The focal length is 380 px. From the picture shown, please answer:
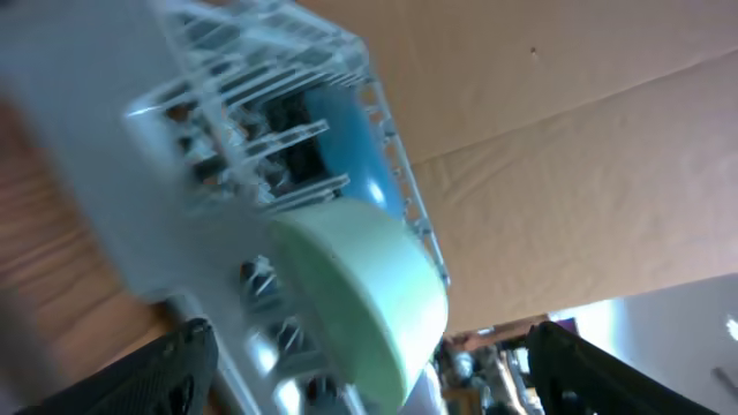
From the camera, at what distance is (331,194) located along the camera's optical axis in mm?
361

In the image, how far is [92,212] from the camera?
205 mm

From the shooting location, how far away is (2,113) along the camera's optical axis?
18.3 cm

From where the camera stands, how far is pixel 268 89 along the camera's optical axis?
356 millimetres

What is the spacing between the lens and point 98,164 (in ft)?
0.642

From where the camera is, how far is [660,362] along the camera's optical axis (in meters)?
3.489

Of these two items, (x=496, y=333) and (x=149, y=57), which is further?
(x=496, y=333)

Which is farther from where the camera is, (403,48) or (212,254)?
(403,48)

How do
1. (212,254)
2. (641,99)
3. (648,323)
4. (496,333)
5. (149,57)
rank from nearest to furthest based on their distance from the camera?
(149,57) < (212,254) < (641,99) < (496,333) < (648,323)

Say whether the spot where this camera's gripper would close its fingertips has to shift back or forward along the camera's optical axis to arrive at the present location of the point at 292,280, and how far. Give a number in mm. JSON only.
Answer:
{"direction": "forward", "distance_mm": 111}

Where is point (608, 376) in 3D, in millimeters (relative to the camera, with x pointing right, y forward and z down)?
(43, 68, 31)

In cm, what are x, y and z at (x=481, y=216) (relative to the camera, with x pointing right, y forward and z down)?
(22.3, 76.1, 1.7)

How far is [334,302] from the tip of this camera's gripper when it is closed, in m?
0.100

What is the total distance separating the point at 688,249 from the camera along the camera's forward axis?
713 mm

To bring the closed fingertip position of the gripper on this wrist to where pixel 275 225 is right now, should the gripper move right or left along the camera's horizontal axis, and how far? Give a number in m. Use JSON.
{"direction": "left", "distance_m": 0.049}

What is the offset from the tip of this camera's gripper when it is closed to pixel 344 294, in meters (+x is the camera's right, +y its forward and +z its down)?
(-0.012, 0.089, 0.009)

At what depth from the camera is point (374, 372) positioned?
0.195 meters

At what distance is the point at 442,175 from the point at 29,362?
0.669m

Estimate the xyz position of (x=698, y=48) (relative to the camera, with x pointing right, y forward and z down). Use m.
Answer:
(0.541, 0.615, -0.264)

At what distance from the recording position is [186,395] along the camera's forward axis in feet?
0.272

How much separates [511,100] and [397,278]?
598 mm

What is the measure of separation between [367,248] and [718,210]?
0.806 m

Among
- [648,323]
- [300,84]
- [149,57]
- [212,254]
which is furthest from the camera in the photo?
[648,323]

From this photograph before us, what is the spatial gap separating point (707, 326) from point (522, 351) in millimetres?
2381

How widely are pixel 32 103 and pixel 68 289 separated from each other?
9.8 centimetres

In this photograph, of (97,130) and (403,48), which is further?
(403,48)

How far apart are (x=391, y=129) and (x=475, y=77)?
7.54 inches
